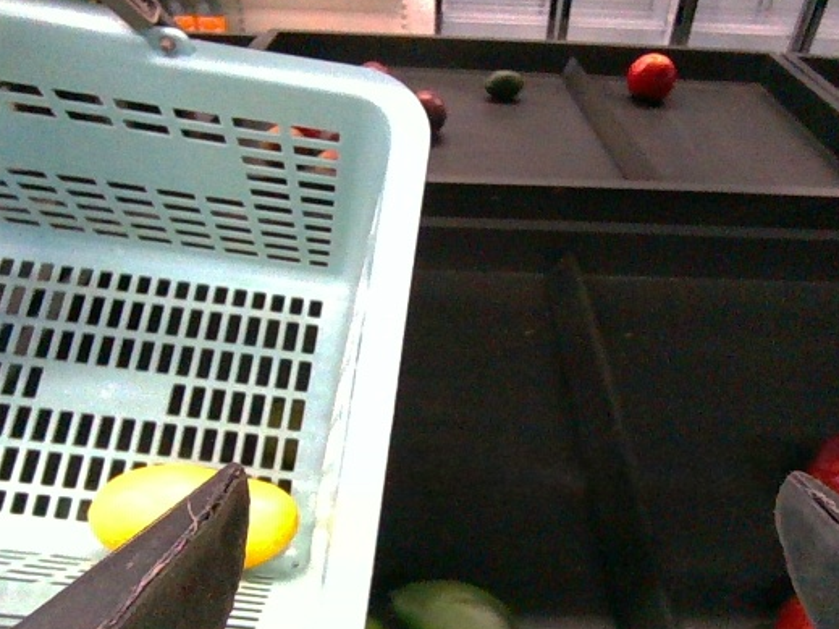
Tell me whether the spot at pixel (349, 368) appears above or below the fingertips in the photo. In the photo, the spot at pixel (349, 368) is above the fingertips.
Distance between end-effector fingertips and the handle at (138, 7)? 29.1 centimeters from the fingertips.
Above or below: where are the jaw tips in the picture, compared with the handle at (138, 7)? The jaw tips appear below the handle at (138, 7) in the picture.
